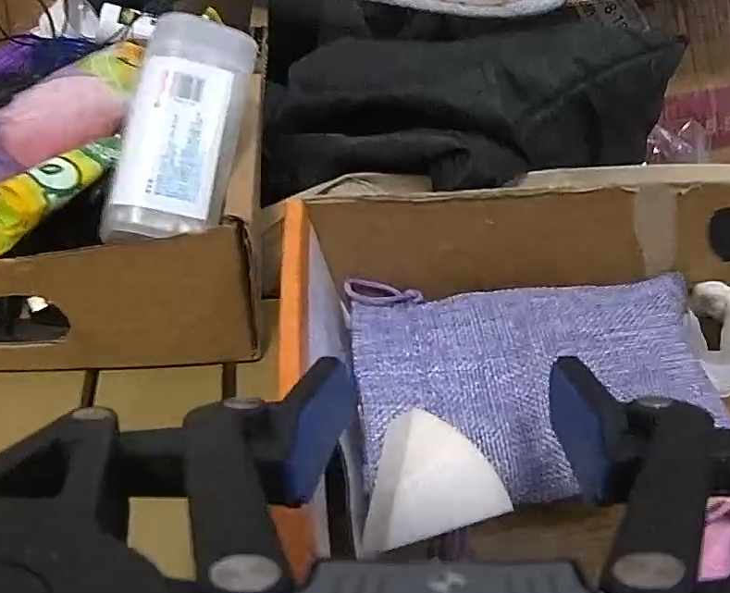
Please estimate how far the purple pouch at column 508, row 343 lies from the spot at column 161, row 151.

5.4 inches

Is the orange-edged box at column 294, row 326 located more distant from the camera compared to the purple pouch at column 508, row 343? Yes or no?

No

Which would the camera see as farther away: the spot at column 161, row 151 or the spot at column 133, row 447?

The spot at column 161, row 151

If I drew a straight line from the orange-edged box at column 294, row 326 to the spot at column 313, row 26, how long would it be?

9.9 inches

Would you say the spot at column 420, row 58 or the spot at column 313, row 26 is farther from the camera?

The spot at column 313, row 26

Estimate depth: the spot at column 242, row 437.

3.8 inches

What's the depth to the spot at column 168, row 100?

9.1 inches

